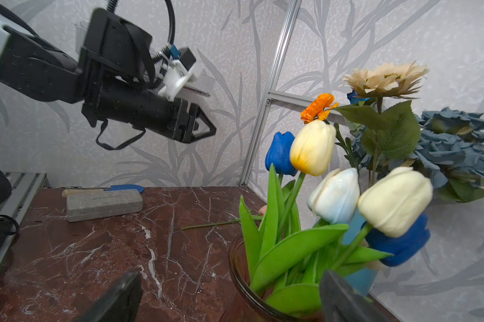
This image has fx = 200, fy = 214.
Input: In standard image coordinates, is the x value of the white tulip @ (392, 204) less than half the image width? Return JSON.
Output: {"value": "no"}
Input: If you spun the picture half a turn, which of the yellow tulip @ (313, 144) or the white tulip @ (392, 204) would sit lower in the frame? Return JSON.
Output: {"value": "the yellow tulip"}
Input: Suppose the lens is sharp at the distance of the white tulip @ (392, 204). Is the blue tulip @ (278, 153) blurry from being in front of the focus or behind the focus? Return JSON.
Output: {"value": "behind the focus"}
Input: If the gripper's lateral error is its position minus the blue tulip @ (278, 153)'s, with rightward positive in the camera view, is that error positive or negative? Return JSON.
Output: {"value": "negative"}
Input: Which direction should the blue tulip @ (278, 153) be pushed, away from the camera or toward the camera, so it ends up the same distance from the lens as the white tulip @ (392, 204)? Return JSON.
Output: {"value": "toward the camera"}
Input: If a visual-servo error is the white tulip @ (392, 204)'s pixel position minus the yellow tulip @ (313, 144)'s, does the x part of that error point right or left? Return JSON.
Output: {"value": "right"}
